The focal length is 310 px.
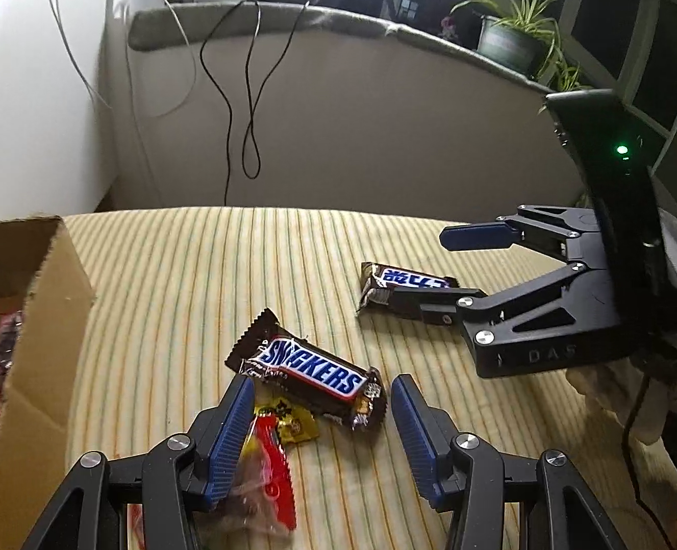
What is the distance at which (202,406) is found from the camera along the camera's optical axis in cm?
13.5

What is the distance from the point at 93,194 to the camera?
1.291 ft

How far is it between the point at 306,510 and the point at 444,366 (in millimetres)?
119

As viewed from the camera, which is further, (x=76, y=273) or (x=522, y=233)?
(x=522, y=233)

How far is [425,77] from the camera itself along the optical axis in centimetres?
46.4

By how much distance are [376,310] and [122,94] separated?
1.770ft

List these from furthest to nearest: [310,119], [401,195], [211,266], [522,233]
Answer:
[401,195] → [310,119] → [211,266] → [522,233]

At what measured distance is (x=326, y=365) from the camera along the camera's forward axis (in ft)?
0.481

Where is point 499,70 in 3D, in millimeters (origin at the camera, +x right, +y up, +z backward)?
(317, 406, -457)

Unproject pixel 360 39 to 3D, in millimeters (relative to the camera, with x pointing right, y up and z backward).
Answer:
(41, 384, -402)

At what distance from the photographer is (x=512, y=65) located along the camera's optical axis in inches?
19.04

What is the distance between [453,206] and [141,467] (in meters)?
0.732

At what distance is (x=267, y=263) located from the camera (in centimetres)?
21.2

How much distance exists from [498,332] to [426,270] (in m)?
0.139

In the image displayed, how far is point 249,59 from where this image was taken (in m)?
0.395

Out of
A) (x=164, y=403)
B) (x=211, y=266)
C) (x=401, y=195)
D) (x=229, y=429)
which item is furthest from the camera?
(x=401, y=195)

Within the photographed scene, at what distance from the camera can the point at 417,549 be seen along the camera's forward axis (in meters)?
0.102

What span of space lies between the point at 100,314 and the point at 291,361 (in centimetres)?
12.9

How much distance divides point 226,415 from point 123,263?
0.167m

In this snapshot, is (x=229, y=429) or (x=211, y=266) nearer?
(x=229, y=429)

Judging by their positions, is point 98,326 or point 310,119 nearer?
point 98,326

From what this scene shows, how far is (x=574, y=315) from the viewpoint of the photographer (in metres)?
0.092

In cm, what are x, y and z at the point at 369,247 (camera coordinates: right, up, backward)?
(2.5, 2.2, -24.8)
